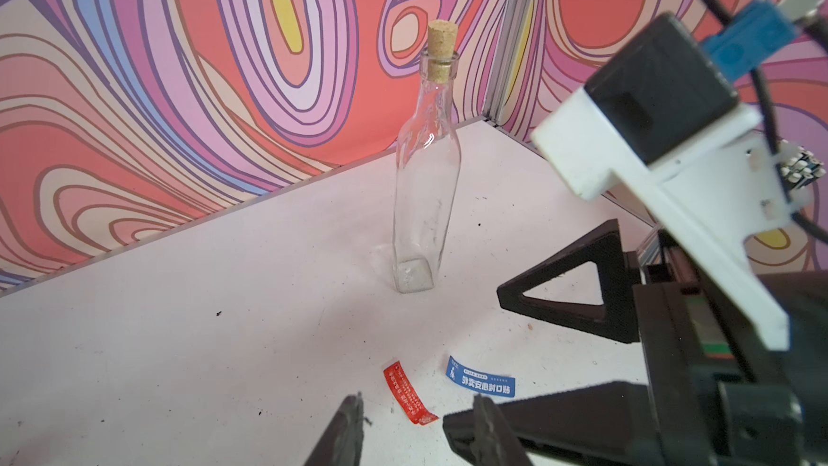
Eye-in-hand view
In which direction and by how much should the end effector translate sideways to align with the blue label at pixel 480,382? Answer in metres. Best guess: 0.070m to the right.
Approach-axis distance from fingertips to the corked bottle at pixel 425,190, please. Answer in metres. Something like 0.224m.
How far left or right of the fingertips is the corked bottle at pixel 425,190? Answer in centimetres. 1.1cm to the right, roughly.
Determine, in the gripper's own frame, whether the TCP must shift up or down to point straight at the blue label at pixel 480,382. The gripper should go down.
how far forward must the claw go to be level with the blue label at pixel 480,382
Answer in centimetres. Approx. 17.3cm.
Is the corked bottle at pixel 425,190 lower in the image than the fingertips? No.
